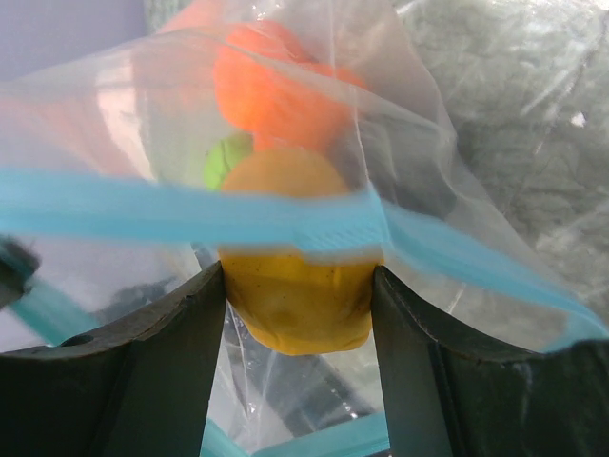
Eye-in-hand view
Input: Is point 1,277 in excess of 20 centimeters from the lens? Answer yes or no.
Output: No.
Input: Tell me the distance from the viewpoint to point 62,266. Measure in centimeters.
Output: 60.6 centimeters.
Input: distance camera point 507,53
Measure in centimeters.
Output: 17.0 centimeters.
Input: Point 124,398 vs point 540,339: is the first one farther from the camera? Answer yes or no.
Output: No.
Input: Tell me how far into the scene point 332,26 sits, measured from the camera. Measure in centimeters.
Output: 24.5 centimeters.
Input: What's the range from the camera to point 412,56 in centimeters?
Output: 20.7 centimeters.
